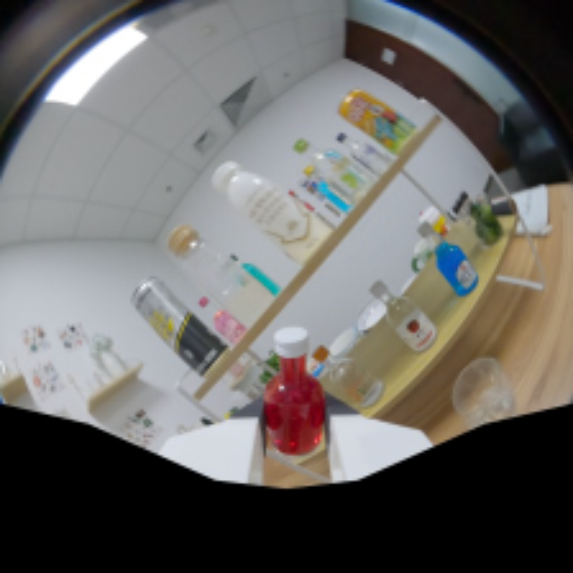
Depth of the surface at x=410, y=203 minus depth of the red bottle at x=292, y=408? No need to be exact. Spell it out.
One hundred seventy-two centimetres.

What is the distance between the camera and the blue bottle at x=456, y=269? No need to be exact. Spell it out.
Nineteen centimetres.

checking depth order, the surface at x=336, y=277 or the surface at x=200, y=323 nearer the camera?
The surface at x=200, y=323.

